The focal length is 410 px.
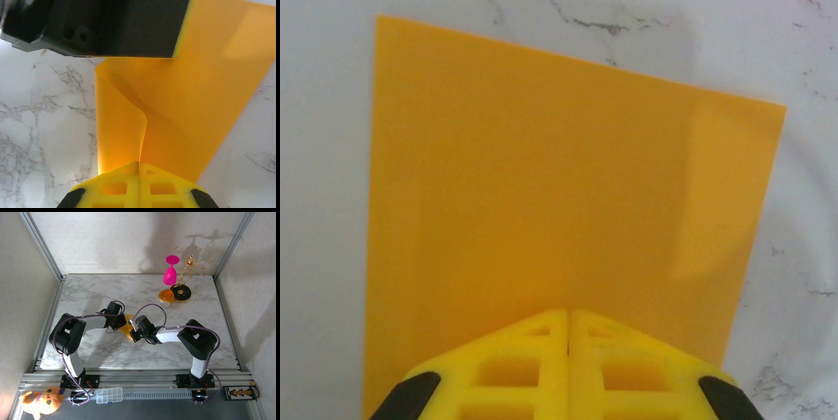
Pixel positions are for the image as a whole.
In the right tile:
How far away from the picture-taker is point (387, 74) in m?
0.06

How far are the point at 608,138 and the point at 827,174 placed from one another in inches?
3.44

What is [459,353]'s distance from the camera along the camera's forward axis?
0.232 ft

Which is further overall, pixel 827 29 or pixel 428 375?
pixel 827 29

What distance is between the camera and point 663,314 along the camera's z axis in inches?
4.20

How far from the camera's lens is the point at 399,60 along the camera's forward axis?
0.211 ft

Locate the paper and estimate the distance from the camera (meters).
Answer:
(566, 188), 0.084 meters

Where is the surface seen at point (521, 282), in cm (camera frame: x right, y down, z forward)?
(-0.8, 1.5, 8.5)

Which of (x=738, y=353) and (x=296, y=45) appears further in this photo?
(x=738, y=353)

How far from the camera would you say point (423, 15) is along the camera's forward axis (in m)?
0.07

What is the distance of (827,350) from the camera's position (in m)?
0.16

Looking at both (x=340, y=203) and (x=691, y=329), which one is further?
(x=691, y=329)

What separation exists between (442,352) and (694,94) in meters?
0.08

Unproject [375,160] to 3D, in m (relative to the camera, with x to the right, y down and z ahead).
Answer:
(-0.030, -0.008, 0.067)

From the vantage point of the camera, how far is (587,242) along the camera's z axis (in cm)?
9.0

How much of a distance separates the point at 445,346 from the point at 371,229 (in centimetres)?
2.8

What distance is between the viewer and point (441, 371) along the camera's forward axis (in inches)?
2.57

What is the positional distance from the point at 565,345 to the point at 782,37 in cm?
9.5
